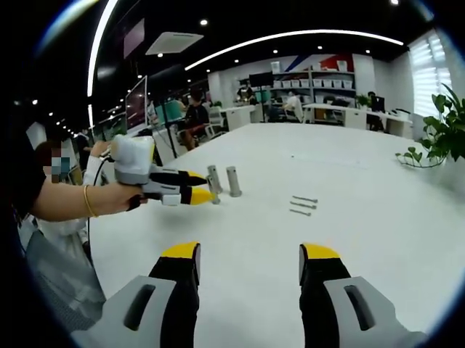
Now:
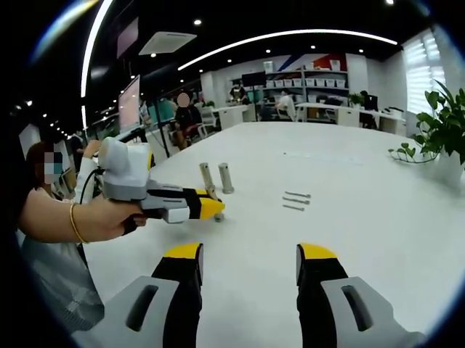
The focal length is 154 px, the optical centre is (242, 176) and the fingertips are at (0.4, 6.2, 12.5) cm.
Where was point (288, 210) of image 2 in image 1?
[294, 214]
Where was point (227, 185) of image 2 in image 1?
[234, 189]
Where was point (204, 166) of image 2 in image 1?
[212, 169]
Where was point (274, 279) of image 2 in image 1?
[277, 281]
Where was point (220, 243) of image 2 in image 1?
[225, 244]
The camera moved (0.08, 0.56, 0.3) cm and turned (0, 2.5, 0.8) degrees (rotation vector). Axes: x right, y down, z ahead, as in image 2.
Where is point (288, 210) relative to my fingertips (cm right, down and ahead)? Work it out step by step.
In image 1: (294, 214)
Lens distortion: small
Corrected for the turn = (294, 214) rotated by (0, -2.5, -0.8) degrees = (287, 213)
Parallax in y = 213 - 210 = 3 px, too small to triangulate
Estimated depth ≈ 25.8 cm
Right of the camera ≈ 8.1 cm
Down from the camera ≈ 5.9 cm
Offset = (right, down, depth) - fingertips = (8.1, 5.9, 25.8) - (0.4, 6.2, 12.5) = (7.7, -0.3, 13.3) cm
Between the fingers? no
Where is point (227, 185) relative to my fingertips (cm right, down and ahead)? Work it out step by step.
In image 1: (234, 189)
Lens distortion: small
Corrected for the turn = (234, 189) rotated by (0, -2.5, -0.8) degrees = (227, 189)
Parallax in y = 189 - 185 = 4 px, too small to triangulate
Estimated depth ≈ 32.3 cm
Right of the camera = (x - centre x) · depth / focal length = (227 - 242) · 32.3 / 154 = -3.1 cm
Down from the camera = (y - centre y) · depth / focal length = (185 - 176) · 32.3 / 154 = 1.9 cm
Offset = (right, down, depth) - fingertips = (-3.1, 1.9, 32.3) - (0.4, 6.2, 12.5) = (-3.5, -4.3, 19.8) cm
Between the fingers? no
